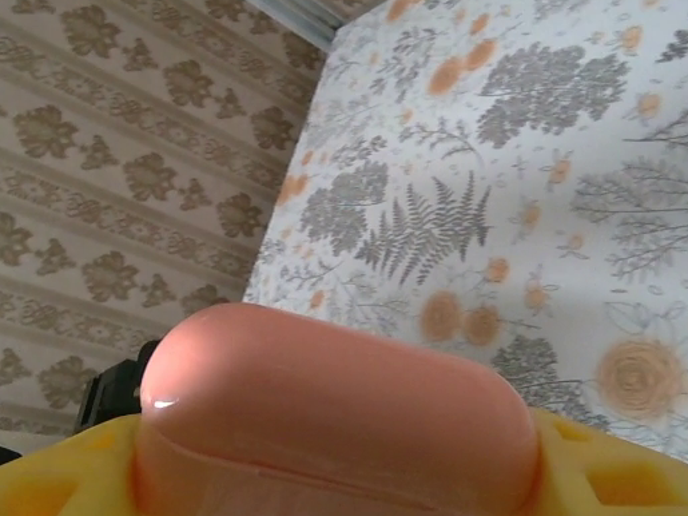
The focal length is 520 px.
> camera to the surface at (x=477, y=344) distance pls
Roughly is fine. Answer in a sentence.
The surface at (x=477, y=344) appears at a camera distance of 36 centimeters.
> I need to know if the coral-pink charging case seen at (x=331, y=439) is closer than 10 centimeters to the camera. Yes or no?
yes
> How much distance separates the camera from the surface at (x=290, y=59)? Roughly is fine. Answer in a sentence.
The surface at (x=290, y=59) has a depth from the camera of 79 centimeters.
> Determine whether the surface at (x=617, y=399) is positioned farther from the camera than the surface at (x=408, y=223). Yes or no?
no
> How far do you reckon the surface at (x=290, y=59) is from the coral-pink charging case seen at (x=331, y=439)? Roughly is fine. Answer in a sentence.
A string stretched from the surface at (x=290, y=59) to the coral-pink charging case seen at (x=331, y=439) would measure 80 centimeters.
